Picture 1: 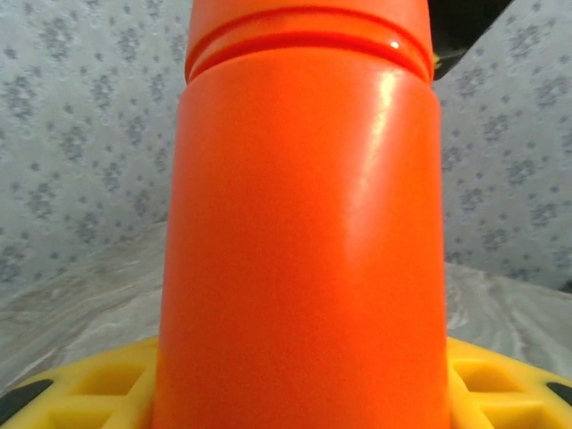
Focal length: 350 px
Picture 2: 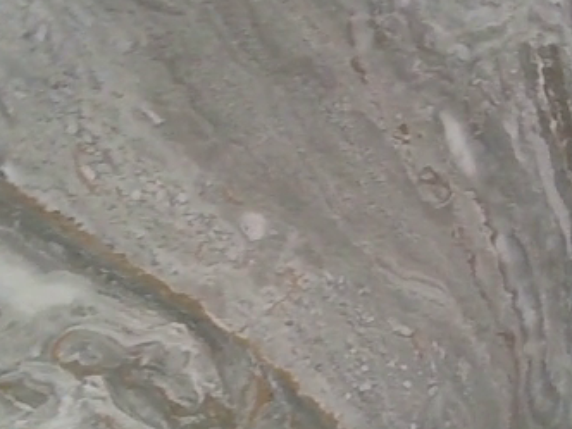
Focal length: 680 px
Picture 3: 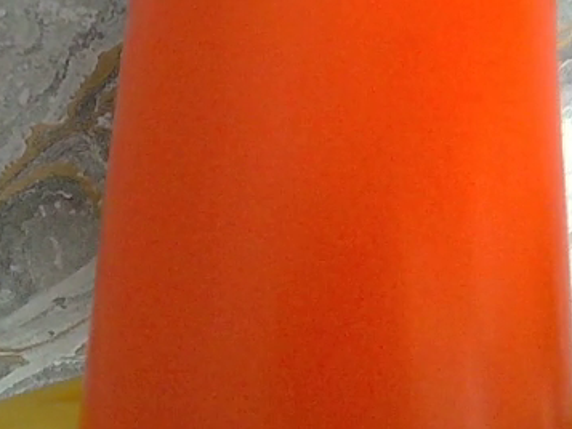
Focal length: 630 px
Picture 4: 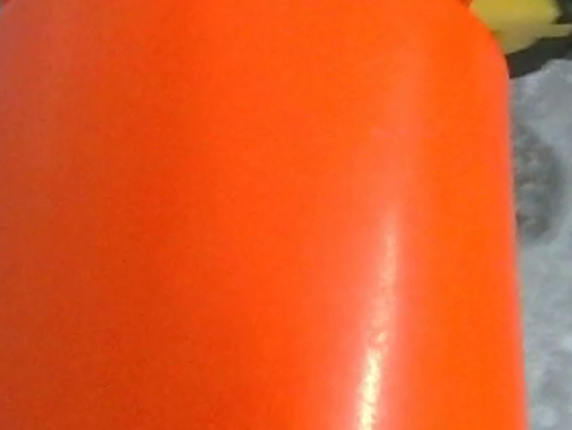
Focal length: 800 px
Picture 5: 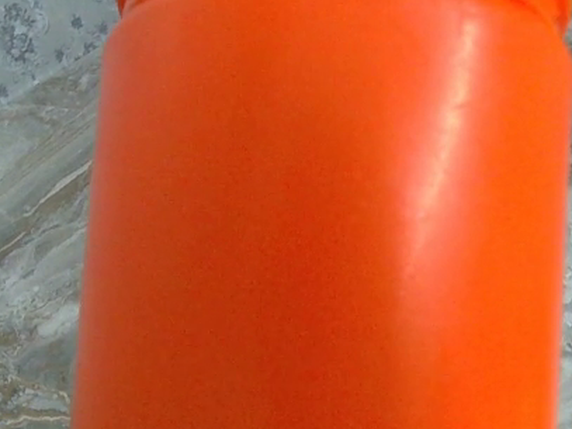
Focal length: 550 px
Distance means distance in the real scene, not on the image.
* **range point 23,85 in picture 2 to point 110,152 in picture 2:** 0.03 m
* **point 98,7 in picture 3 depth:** 0.12 m
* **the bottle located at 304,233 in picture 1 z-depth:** 0.05 m
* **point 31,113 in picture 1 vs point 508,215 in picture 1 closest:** Point 31,113 in picture 1
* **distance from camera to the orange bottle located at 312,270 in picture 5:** 0.05 m
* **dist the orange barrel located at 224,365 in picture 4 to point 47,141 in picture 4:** 0.02 m
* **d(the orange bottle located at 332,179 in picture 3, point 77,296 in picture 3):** 0.09 m
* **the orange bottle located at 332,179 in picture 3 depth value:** 0.05 m
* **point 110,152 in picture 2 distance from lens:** 0.23 m
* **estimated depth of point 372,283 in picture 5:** 0.05 m
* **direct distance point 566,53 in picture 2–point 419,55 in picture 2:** 0.11 m
